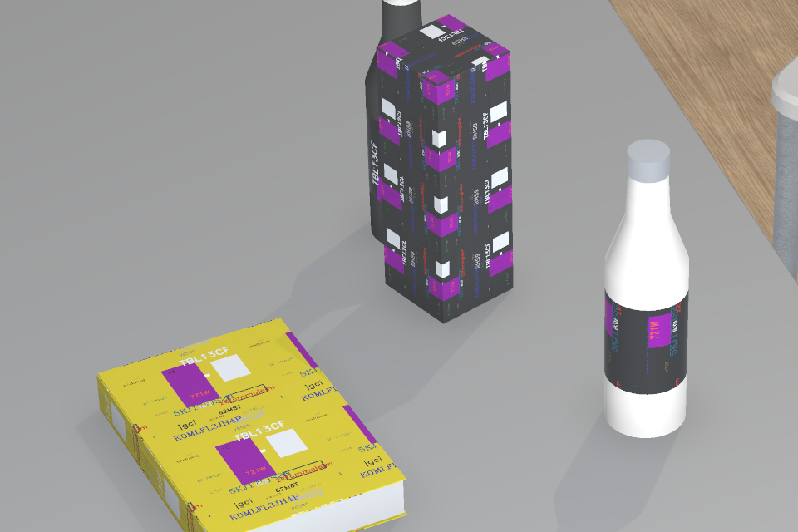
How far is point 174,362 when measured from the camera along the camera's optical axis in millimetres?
2614

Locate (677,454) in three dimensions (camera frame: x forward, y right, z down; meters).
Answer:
(2.562, 0.201, 0.136)

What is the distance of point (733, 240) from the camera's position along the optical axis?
277.7cm

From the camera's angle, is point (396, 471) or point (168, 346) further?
point (168, 346)

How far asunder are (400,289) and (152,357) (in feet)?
0.716

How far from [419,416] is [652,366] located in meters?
0.183

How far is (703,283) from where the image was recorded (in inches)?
107.58

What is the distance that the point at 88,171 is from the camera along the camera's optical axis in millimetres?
2883

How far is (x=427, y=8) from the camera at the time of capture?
3074 millimetres

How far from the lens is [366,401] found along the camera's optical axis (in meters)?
2.624

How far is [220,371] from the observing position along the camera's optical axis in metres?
2.603

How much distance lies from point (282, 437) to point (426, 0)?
66.1 centimetres

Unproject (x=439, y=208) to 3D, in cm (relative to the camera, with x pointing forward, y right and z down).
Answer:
(263.7, 3.0, -4.3)

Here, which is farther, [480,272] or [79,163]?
[79,163]

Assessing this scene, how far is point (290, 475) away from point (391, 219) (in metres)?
0.277

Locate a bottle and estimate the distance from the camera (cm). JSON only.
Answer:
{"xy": [646, 304], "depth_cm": 250.8}

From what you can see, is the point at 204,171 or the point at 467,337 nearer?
the point at 467,337

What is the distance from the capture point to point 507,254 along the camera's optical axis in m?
2.710
